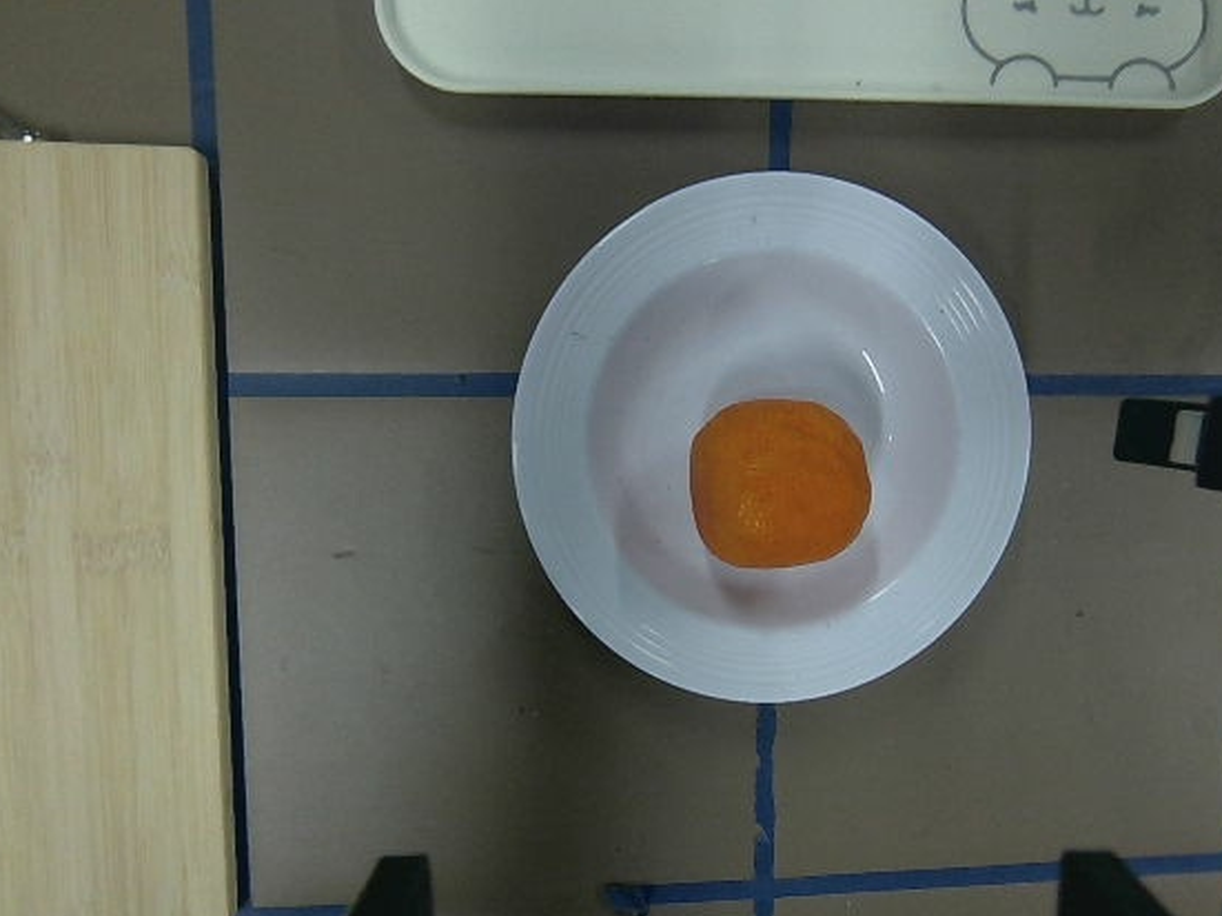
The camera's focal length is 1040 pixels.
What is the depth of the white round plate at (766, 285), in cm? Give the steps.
Actual size ≈ 22.4 cm
Edges: (770, 174), (770, 699)
Apparent size = 699 − 174 = 525 px
Depth = focal length × actual size ÷ apparent size = 1040 × 22.4 ÷ 525 = 44.4 cm
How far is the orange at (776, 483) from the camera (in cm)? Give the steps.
Actual size ≈ 7.2 cm
Edges: (690, 483), (870, 483)
Apparent size = 870 − 690 = 180 px
Depth = focal length × actual size ÷ apparent size = 1040 × 7.2 ÷ 180 = 41.6 cm
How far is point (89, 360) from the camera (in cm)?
42.6
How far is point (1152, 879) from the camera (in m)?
0.53
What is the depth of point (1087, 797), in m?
0.52
